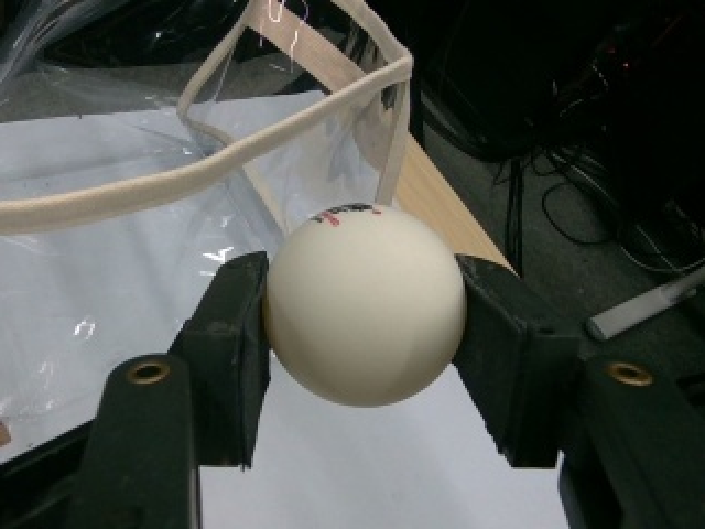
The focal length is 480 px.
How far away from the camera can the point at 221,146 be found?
0.418 meters

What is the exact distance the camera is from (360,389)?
84 millimetres

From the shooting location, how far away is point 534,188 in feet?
5.302

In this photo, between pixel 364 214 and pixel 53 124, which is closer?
pixel 364 214

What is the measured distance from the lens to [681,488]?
50 millimetres

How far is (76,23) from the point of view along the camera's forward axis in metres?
0.286

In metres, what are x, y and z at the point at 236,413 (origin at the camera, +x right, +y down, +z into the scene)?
(-0.017, 0.022, 0.070)

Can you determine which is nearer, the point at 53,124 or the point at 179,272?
the point at 179,272

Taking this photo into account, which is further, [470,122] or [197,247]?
[470,122]

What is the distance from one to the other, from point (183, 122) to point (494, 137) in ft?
4.548

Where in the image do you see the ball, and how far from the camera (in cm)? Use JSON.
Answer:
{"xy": [362, 305], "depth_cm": 8.1}

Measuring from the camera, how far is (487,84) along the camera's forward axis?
149.9cm

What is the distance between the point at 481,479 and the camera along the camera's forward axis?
33.6cm

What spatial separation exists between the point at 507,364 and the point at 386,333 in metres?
0.019

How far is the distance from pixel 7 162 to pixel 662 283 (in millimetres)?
1709

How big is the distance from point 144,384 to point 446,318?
50 mm

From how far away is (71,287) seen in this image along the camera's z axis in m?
0.314

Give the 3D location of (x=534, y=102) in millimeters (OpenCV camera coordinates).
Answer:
(542, -486, 1470)
